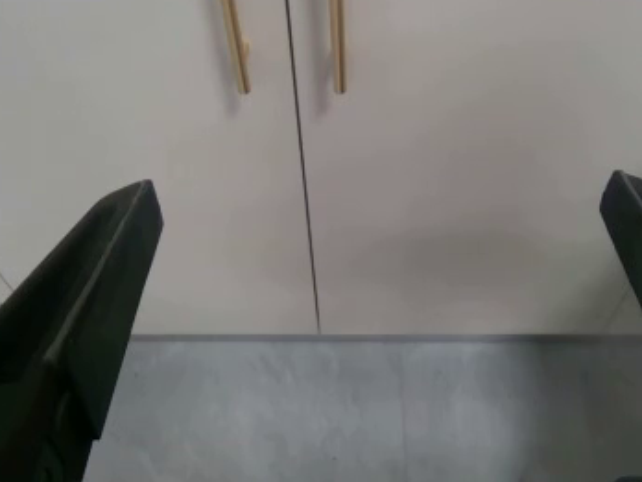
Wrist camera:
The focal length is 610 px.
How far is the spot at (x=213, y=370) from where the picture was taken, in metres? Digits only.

0.927

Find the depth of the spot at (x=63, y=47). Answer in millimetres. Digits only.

492

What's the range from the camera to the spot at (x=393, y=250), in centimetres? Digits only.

70.0

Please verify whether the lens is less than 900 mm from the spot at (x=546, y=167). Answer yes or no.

Yes

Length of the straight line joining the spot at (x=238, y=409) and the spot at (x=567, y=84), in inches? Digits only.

24.8

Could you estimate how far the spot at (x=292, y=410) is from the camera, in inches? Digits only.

34.9

